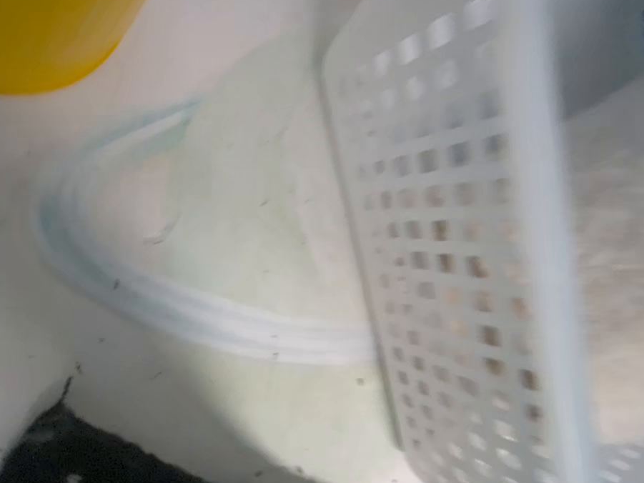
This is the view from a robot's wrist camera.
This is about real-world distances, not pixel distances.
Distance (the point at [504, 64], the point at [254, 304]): 11.5 cm
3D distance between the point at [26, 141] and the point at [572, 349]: 15.6 cm
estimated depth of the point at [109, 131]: 15.2 cm
